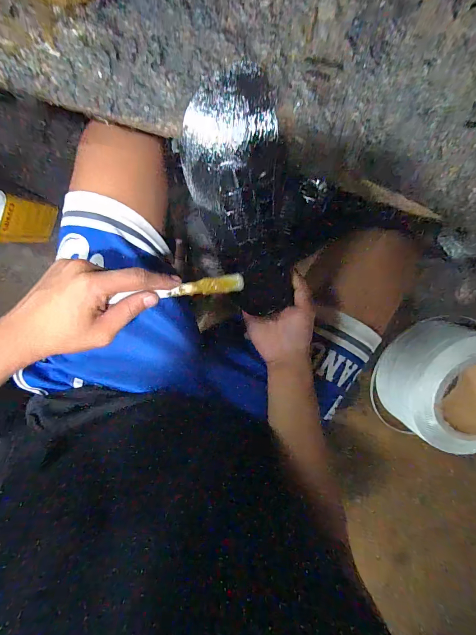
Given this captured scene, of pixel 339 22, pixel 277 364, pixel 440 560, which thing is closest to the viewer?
pixel 339 22

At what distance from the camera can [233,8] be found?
0.295 metres

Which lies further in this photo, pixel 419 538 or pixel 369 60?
pixel 419 538

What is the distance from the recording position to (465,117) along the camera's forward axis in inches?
12.79

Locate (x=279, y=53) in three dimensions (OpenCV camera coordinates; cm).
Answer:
(3.6, -24.4, 30.7)

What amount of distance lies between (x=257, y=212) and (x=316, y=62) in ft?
0.458

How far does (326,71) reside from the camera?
31.2 centimetres

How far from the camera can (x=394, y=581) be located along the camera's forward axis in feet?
3.695

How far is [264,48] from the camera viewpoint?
0.304 meters

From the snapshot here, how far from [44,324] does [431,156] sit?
0.401 m

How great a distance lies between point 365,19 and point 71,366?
1.490ft

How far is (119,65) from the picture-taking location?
29.1 cm

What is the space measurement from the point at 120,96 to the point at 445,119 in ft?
1.012

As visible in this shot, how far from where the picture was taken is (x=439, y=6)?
0.303 m

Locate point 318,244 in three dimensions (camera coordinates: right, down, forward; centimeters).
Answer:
(9.0, -8.3, 37.5)

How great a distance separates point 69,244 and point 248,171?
0.782ft

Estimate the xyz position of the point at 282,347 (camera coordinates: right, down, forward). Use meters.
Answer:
(0.054, 0.039, 0.409)

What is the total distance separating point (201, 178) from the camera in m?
0.332

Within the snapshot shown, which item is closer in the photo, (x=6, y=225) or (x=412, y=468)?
(x=6, y=225)

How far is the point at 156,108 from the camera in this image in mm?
308

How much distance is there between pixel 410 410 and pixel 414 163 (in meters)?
0.743

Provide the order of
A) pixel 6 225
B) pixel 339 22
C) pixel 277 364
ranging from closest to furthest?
pixel 339 22 → pixel 277 364 → pixel 6 225
